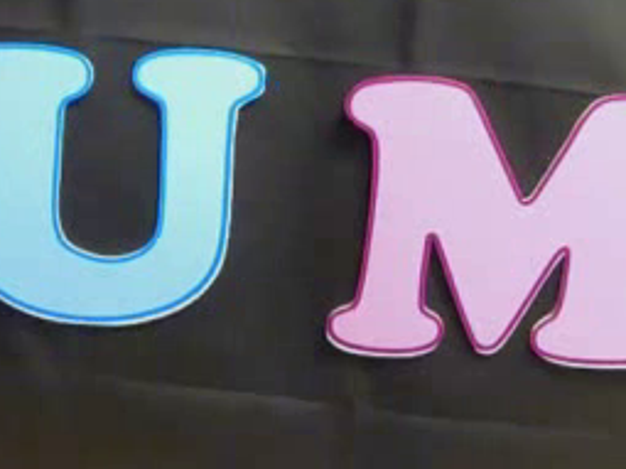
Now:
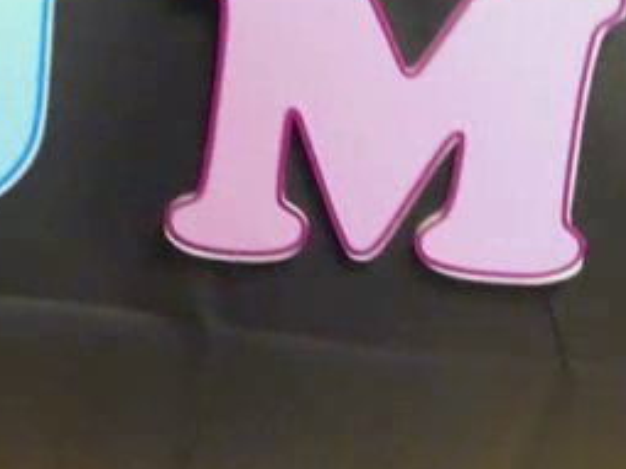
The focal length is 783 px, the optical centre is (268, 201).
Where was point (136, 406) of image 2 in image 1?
out of view
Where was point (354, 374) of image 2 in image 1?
[481, 448]
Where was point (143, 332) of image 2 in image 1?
[304, 416]
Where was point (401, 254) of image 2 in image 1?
[519, 347]
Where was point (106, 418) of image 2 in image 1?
out of view
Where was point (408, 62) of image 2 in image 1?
[524, 193]
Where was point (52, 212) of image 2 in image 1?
[232, 318]
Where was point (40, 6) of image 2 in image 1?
[223, 149]
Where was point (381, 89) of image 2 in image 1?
[503, 216]
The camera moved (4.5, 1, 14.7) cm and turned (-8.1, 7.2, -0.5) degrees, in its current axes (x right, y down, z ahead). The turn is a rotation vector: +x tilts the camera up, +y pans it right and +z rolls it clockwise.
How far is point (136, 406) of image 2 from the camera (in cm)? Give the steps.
Match in image 1: out of view, so can't triangulate
Depth by eye ≈ 69.0 cm
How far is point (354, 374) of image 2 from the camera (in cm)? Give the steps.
Match in image 1: (481, 448)
Lens distortion: too large to triangulate
Depth by eye ≈ 69.4 cm
